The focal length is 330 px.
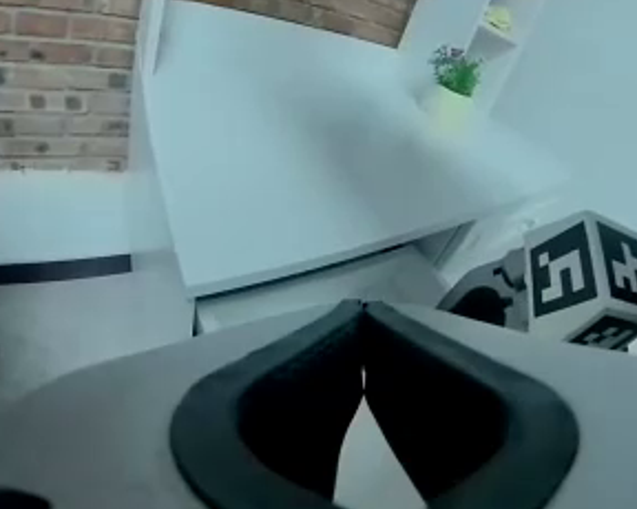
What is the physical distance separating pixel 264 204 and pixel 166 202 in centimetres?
9.0

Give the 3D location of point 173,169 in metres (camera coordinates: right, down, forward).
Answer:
(-0.144, -0.076, 0.313)

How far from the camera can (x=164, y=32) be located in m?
0.527

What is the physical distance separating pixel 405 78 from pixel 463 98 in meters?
0.238

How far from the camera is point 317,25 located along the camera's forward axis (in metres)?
0.747

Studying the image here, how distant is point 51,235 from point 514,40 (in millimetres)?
1457

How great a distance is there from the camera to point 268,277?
0.286 meters

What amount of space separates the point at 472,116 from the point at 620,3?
710 millimetres

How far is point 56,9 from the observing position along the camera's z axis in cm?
46.4

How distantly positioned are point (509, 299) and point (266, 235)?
0.686ft

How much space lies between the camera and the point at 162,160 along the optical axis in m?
0.317

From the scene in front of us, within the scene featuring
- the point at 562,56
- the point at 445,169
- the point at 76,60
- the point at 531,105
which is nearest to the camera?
the point at 445,169

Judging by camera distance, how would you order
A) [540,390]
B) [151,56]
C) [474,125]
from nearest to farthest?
1. [540,390]
2. [151,56]
3. [474,125]

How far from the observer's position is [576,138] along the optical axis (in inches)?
36.55

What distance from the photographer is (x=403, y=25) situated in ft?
2.832

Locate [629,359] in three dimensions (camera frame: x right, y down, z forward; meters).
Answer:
(0.061, 0.027, 0.055)

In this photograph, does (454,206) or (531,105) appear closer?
(454,206)

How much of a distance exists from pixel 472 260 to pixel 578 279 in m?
0.494

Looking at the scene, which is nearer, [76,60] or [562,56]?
[76,60]

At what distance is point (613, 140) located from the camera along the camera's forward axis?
83.1cm

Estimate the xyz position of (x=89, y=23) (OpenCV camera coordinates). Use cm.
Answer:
(-49.9, -43.0, 51.6)

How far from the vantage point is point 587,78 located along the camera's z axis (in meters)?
0.818

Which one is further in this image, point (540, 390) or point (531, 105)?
point (531, 105)
